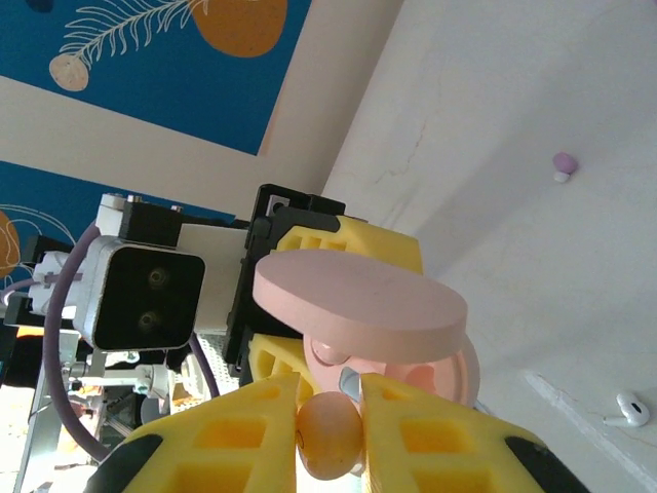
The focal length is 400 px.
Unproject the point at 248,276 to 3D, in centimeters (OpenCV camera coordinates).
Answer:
(-3.5, 1.4, 18.3)

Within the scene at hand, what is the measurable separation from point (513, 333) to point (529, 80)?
26.6 cm

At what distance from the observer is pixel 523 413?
366 mm

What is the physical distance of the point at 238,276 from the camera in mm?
195

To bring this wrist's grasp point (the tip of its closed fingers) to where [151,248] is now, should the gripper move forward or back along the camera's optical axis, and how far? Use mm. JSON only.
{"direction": "forward", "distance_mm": 62}

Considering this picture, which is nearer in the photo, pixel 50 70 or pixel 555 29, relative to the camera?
pixel 555 29

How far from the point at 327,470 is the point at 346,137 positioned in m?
0.70

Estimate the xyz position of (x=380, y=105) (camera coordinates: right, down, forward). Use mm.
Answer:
(88, -231, 660)

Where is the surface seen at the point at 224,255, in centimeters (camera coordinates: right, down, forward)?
(-4.8, 0.4, 19.0)

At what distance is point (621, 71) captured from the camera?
1.141 feet

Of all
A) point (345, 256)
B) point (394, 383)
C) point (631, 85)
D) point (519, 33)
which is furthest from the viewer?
point (519, 33)

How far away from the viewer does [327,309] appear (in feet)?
0.27

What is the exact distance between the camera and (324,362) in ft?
0.42

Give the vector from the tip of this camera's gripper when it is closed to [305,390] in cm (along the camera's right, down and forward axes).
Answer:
(-0.9, 1.8, 5.1)

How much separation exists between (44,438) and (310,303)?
1057mm

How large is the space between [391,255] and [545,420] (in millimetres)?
308

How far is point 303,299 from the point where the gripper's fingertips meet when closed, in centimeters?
2.4

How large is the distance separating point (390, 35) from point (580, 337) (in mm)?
556

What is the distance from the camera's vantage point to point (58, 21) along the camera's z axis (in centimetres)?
55.2

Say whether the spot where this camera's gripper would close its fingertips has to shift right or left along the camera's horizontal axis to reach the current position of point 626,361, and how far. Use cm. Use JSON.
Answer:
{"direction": "right", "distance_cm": 22.9}

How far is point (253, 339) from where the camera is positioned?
167 mm

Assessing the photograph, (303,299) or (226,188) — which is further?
(226,188)

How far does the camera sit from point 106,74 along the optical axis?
0.60 m

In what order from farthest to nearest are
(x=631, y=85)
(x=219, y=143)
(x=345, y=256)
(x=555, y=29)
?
(x=219, y=143), (x=555, y=29), (x=631, y=85), (x=345, y=256)

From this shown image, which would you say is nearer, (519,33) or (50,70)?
(519,33)

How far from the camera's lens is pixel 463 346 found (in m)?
0.10
